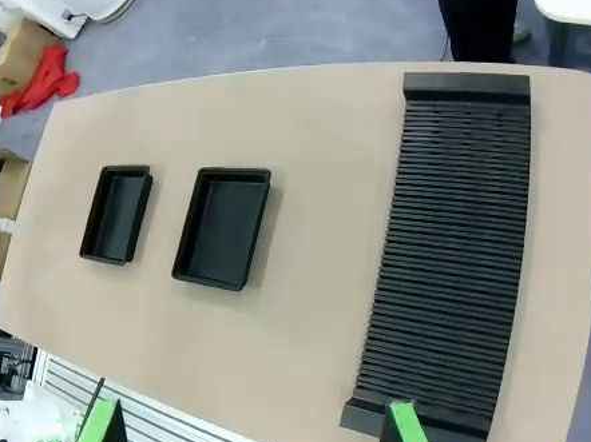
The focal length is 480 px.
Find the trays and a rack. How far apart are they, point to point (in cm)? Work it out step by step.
Trays: pixel (115, 214), depth ≈ 91.1 cm
Rack: pixel (449, 242), depth ≈ 55.3 cm
Offset across the image ≈ 51.4 cm
Depth offset = 91.1 − 55.3 = 35.8 cm
Straight-line distance = √(offset across the image² + depth offset²) = √(51.4² + 35.8²) = 62.6 cm
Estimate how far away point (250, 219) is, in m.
0.740
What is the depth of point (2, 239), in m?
2.142
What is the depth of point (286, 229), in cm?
70.6
